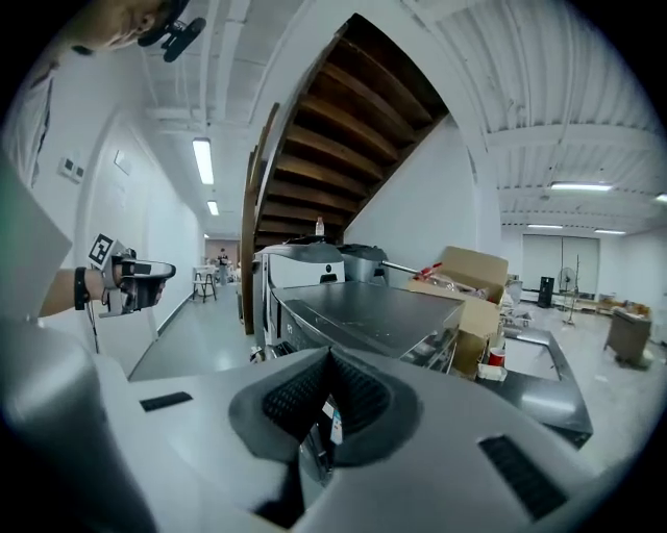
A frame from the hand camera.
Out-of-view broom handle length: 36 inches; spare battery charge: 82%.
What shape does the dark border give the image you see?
Rounded, like a fisheye view
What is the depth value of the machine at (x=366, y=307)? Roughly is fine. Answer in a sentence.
From where the picture was taken, the machine at (x=366, y=307) is about 446 millimeters away.
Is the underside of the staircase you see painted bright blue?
No, the underside of the staircase is brown.
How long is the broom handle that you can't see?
The broom handle is 36 inches long.
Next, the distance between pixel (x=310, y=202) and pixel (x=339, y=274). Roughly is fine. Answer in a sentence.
The distance separating pixel (x=310, y=202) and pixel (x=339, y=274) is roughly 1018 millimeters.
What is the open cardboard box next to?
The dark, flat-topped surface
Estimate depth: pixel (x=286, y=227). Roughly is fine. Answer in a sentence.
In this image, the depth of pixel (x=286, y=227) is roughly 1883 millimeters.
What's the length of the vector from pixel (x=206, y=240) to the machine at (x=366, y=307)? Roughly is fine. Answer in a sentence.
The real-world distance between pixel (x=206, y=240) and the machine at (x=366, y=307) is approximately 4691 millimeters.
